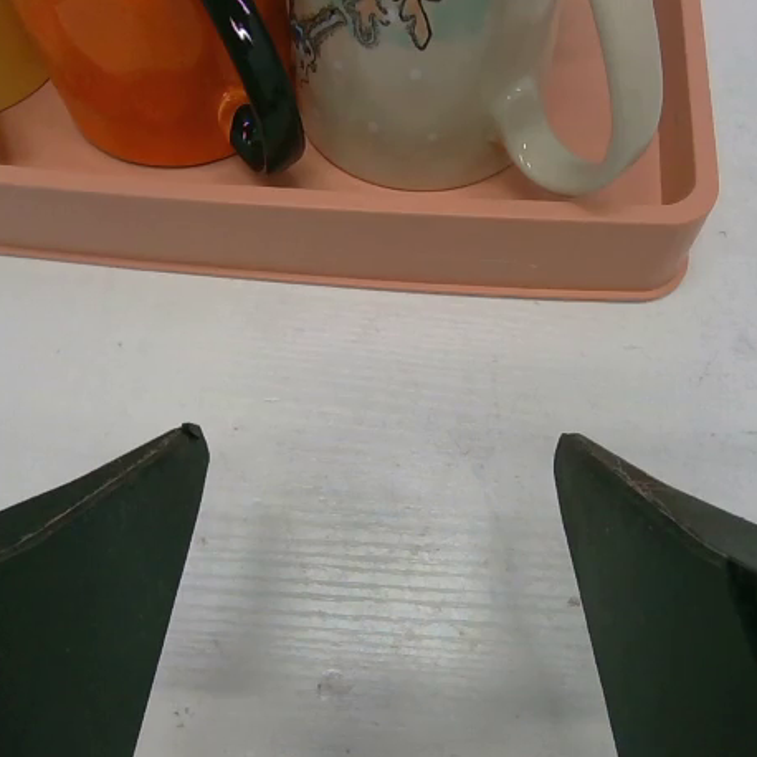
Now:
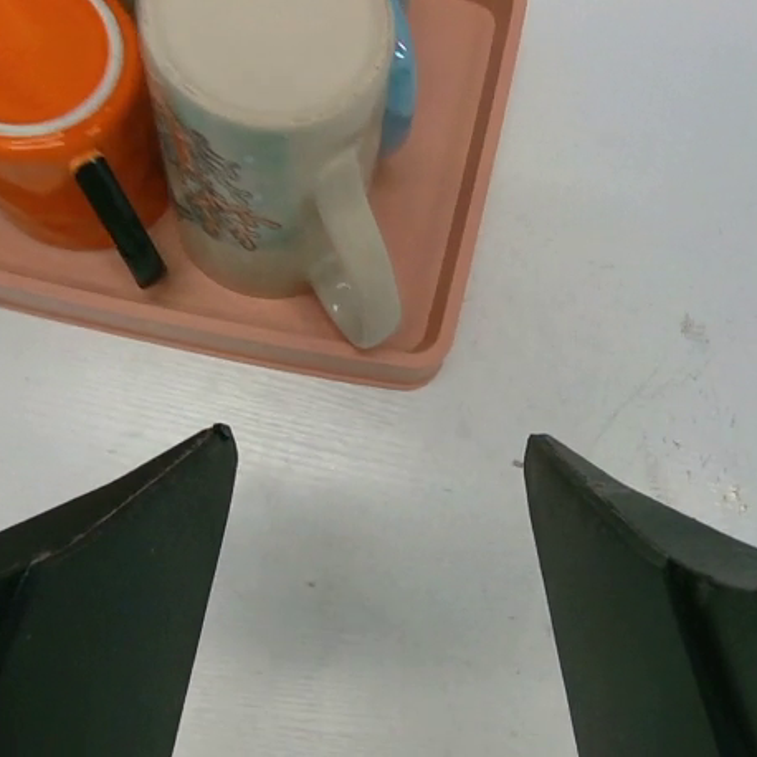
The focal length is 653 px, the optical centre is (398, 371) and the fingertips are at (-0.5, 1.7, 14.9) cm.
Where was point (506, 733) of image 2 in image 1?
out of view
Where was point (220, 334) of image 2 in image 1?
[380, 226]
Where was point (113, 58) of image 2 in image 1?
out of view
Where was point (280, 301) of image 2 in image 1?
[451, 192]
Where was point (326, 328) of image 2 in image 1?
[525, 198]
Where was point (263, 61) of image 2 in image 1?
out of view
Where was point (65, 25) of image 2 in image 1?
out of view
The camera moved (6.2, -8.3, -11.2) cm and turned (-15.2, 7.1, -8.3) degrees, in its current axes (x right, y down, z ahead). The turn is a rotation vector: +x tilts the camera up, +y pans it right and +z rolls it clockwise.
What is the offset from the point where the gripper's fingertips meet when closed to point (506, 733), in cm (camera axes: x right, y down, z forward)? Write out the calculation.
Same point in image 1: out of view, so can't triangulate
Estimated depth: about 31.9 cm
Right of the camera: about 5.4 cm
Down from the camera: about 17.9 cm
From the fingertips = (right, down, depth) - fingertips = (5.4, 17.9, 31.9) - (-0.5, 1.7, 14.9) = (5.9, 16.2, 17.0) cm
Between the fingers? no
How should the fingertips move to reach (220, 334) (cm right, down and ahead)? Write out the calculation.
Same point in image 1: (380, 226)
Lens distortion: small
Corrected for the turn = (380, 226) rotated by (15.2, -7.1, 8.3) degrees = (329, 18)
Disparity in y = 18 - 334 = -316 px
Pixels from centre = 18 - 371 = -353 px
Depth = (focal length * move down - pixels from centre * move ahead) / disparity = (653 * (-8.3) - (-353) * (-11.2)) / (-316) = (-5419.9 - 3953.6) / (-316) = -9373.5 / (-316) = 29.7 cm
Right of the camera = (x - centre x) * depth / focal length = (220 - 398) * 29.7 / 653 = -8.1 cm
Down from the camera = (y - centre y) * depth / focal length = (334 - 371) * 29.7 / 653 = -1.7 cm
From the fingertips = (right, down, depth) - fingertips = (-8.1, -1.7, 29.7) - (-0.5, 1.7, 14.9) = (-7.6, -3.4, 14.8) cm
Between the fingers? no
